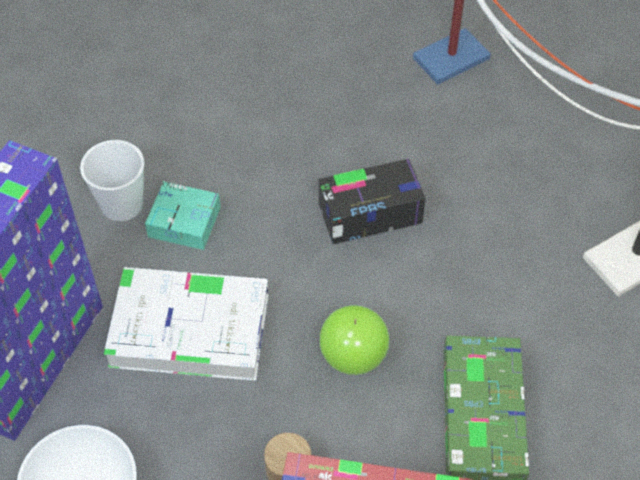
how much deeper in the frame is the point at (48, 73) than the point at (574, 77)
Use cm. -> 24
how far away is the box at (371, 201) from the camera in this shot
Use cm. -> 143
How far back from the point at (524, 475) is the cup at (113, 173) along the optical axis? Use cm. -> 24
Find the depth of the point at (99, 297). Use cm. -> 139
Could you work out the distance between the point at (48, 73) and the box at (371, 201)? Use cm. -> 53
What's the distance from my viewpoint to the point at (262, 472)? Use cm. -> 129
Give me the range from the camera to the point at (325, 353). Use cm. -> 132
